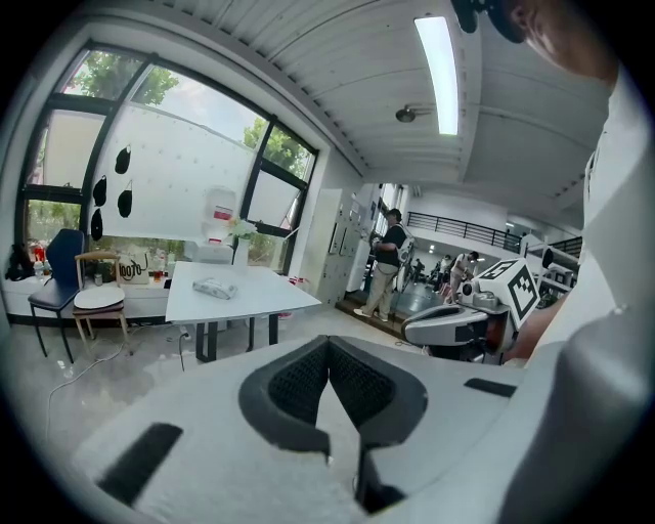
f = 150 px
| lens-to-surface at (x=457, y=227) distance | 5.63 m. |
| the surface at (x=337, y=265) → the surface at (x=263, y=284) length | 1.61 m. |
| nearer of the surface at (x=404, y=137) and the surface at (x=378, y=151) | The surface at (x=404, y=137). |
| the surface at (x=224, y=161) depth from viewpoint | 1.42 m. |
| relative depth the surface at (x=337, y=265) wrt the surface at (x=198, y=213) | 1.06 m. |
